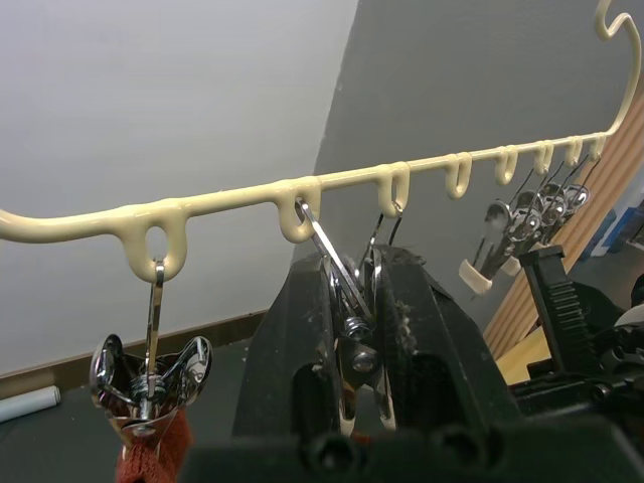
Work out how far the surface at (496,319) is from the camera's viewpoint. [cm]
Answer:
Approximately 52.6 centimetres
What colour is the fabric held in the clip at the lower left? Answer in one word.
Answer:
Red
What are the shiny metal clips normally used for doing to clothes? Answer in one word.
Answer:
Hanging
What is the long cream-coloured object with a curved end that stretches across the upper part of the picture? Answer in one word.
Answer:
Hanger
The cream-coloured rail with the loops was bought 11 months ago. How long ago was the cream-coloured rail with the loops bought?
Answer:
11 months ago
